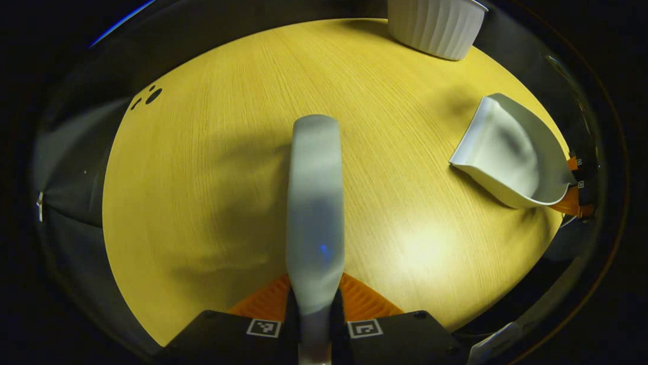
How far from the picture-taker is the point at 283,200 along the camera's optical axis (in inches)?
7.24

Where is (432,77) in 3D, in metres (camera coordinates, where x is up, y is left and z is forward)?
(0.210, -0.194, 0.247)

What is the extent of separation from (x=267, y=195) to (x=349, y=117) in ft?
0.463

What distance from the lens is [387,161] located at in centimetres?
20.1

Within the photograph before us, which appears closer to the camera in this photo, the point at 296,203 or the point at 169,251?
the point at 296,203

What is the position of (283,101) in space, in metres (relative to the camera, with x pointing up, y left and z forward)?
(0.120, 0.051, 0.225)

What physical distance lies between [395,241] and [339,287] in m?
0.091

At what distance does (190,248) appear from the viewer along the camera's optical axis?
170 millimetres

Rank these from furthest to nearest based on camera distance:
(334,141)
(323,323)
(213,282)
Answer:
1. (213,282)
2. (334,141)
3. (323,323)

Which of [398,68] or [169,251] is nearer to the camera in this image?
[169,251]

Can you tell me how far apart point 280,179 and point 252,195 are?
0.114ft

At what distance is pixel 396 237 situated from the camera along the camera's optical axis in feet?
0.571

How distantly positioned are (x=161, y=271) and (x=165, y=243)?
0.172 ft

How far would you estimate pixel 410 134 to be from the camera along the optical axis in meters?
0.211

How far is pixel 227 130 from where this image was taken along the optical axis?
0.211m

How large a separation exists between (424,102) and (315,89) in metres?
0.158

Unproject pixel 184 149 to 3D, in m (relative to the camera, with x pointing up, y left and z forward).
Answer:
(0.053, 0.189, 0.207)

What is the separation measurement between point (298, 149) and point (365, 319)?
0.400 ft

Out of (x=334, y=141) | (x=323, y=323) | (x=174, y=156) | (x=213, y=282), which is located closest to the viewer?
(x=323, y=323)

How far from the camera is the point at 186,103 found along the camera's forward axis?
0.763ft

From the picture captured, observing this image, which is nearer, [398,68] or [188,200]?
[188,200]

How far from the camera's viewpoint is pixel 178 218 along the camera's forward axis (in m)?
0.181

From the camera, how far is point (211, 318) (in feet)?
0.186
